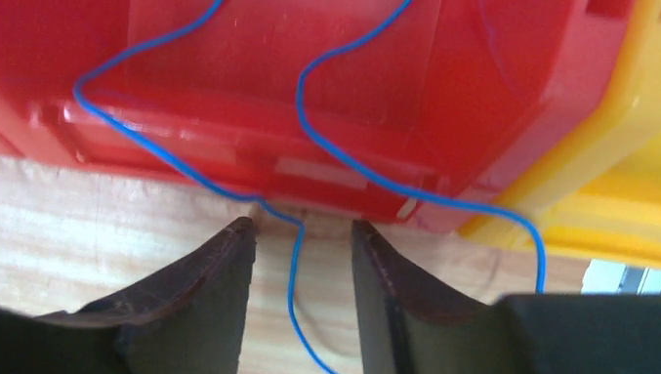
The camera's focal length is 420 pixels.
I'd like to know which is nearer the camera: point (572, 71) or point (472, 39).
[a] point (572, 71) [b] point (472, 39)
a
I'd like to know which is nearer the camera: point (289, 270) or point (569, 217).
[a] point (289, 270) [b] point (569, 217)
b
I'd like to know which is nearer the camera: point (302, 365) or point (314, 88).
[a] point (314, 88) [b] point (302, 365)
a
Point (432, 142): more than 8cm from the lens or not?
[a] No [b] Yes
b
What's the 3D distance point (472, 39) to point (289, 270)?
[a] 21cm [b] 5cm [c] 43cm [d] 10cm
d
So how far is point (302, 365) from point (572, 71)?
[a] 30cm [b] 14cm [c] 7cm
b
